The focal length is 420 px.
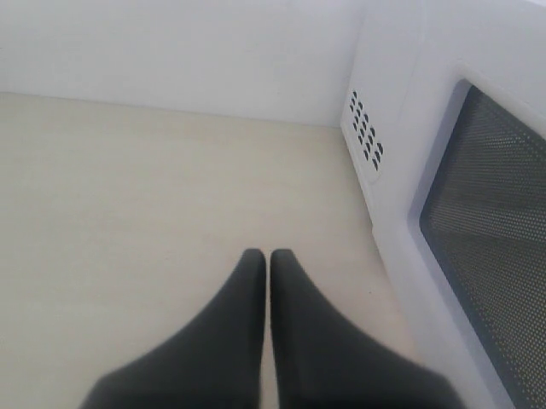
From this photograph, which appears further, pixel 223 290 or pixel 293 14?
pixel 293 14

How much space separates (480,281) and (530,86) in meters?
0.13

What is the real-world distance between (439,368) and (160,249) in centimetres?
25.6

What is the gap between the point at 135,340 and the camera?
0.32 meters

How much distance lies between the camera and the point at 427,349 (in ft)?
1.06

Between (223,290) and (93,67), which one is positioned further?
(93,67)

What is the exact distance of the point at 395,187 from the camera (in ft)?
1.30

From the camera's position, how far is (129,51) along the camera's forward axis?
1.989 feet

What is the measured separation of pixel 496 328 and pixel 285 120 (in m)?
0.48

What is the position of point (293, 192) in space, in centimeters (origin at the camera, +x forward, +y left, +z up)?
(51.7, -2.7, -0.8)

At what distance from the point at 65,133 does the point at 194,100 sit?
18.9 cm

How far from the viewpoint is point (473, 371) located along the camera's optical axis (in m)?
0.27

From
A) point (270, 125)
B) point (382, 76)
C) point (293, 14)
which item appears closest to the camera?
point (382, 76)

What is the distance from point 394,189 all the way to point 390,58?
0.15 meters

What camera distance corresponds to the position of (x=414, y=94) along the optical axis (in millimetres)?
373

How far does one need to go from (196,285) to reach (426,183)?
0.22 metres

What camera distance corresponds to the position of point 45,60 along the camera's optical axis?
0.61 metres

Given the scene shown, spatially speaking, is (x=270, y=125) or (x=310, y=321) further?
(x=270, y=125)

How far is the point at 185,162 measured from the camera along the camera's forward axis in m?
0.55

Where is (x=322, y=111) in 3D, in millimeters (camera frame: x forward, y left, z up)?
(672, -81, 119)

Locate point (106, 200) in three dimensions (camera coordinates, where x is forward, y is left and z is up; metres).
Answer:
(0.457, 0.179, -0.016)

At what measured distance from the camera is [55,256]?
0.38 m

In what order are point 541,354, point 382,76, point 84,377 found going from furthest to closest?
point 382,76
point 84,377
point 541,354
